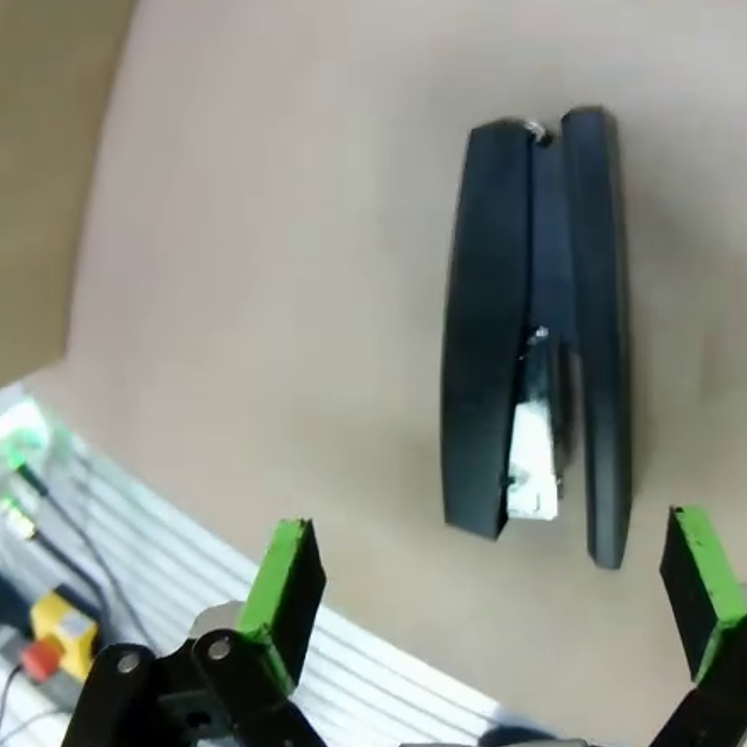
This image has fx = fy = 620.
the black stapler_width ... 1.8 in
